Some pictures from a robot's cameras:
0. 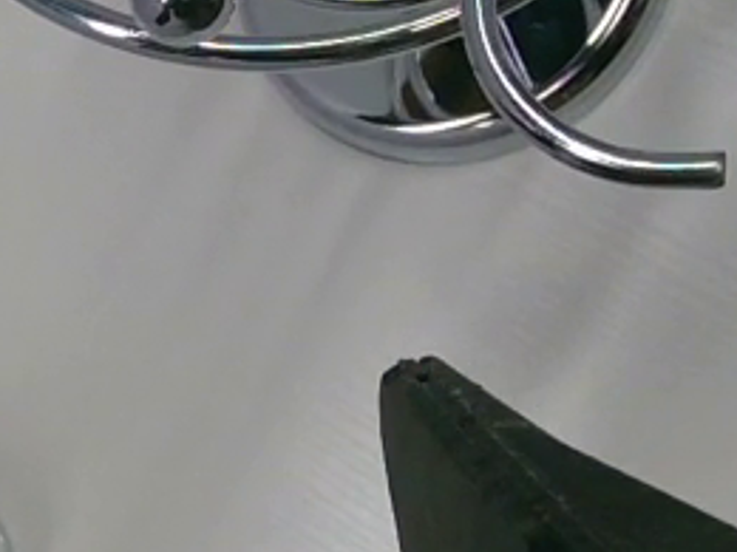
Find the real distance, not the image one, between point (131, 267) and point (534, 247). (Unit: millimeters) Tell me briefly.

Between point (131, 267) and point (534, 247), the distance is 147 mm.

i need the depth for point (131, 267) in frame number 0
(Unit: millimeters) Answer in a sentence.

From the lens, point (131, 267) in frame number 0 is about 413 mm away.

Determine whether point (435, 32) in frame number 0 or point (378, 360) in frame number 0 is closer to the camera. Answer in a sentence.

Between point (435, 32) in frame number 0 and point (378, 360) in frame number 0, the one closer to the camera is point (435, 32) in frame number 0.

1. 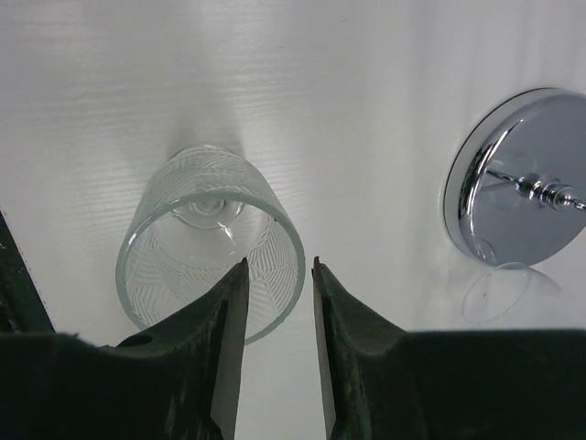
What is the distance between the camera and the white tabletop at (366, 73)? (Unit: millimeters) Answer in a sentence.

The camera sees the white tabletop at (366, 73) at a depth of 226 mm.

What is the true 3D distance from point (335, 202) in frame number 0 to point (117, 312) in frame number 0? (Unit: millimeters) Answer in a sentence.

distance from point (335, 202) in frame number 0 to point (117, 312) in frame number 0 is roughly 94 mm

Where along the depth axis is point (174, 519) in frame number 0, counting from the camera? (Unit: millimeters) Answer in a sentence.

Relative to the camera, point (174, 519) in frame number 0 sits at a depth of 407 mm.

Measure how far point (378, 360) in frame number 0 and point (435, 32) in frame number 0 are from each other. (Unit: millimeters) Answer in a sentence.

As the crow flies, point (378, 360) in frame number 0 to point (435, 32) in frame number 0 is 231 mm.

